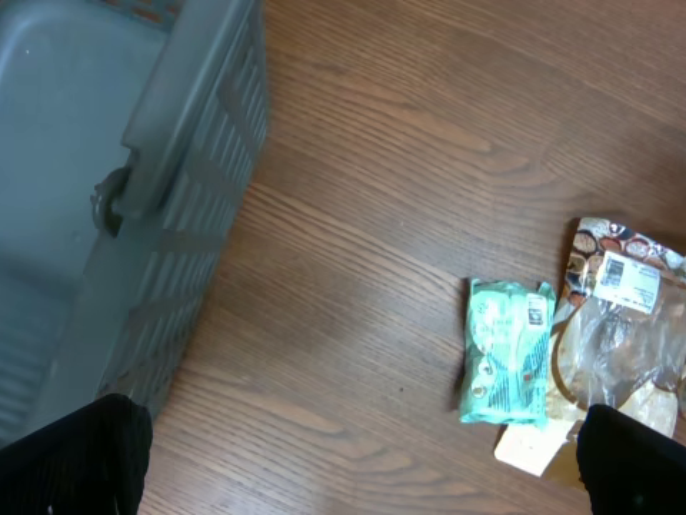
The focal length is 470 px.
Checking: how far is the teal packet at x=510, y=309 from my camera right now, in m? Somewhere near 0.389 metres.
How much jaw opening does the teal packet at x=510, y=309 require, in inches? The teal packet at x=510, y=309: about 2.8 inches.
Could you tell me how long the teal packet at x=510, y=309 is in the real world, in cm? around 11.4 centimetres
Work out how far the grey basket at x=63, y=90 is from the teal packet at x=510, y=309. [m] 0.414 metres or so.
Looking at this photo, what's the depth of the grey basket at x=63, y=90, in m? Depth: 0.381 metres.
